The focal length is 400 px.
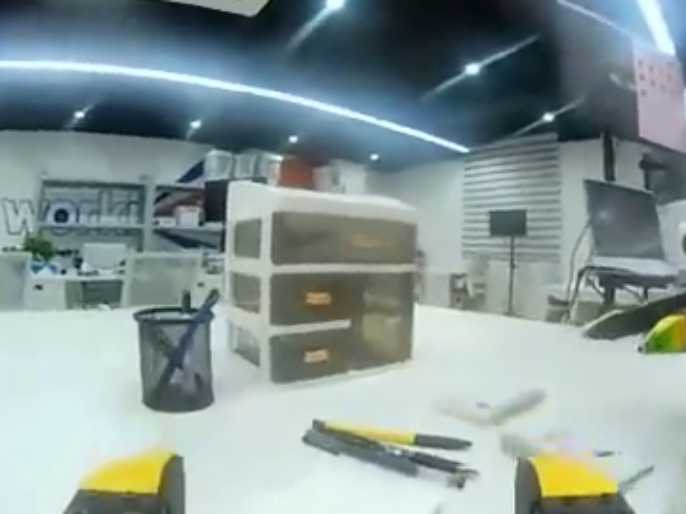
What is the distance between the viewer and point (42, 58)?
8.587ft

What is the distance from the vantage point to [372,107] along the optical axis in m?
4.590

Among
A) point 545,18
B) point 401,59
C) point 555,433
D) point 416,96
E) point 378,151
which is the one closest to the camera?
point 555,433

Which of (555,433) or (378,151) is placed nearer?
(555,433)

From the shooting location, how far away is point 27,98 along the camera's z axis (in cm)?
338.2

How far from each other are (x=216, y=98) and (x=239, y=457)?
477.8cm

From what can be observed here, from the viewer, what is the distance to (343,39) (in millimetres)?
3139

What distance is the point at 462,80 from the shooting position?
384.2cm

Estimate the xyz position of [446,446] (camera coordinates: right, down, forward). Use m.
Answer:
(0.085, 0.156, 0.297)

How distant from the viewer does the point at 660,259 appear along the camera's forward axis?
0.927 m

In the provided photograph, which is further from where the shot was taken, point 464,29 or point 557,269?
point 557,269

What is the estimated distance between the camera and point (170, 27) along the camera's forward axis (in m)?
2.729

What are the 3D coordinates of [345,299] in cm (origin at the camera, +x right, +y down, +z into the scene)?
(0.3, 5.3, 49.5)

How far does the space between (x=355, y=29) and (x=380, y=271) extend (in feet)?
10.269

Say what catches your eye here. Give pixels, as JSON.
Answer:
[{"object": "black mesh pen cup", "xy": [176, 358]}]

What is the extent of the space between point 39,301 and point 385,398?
258.5cm

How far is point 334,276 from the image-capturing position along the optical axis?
0.483 meters

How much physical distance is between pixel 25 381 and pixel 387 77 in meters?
4.109
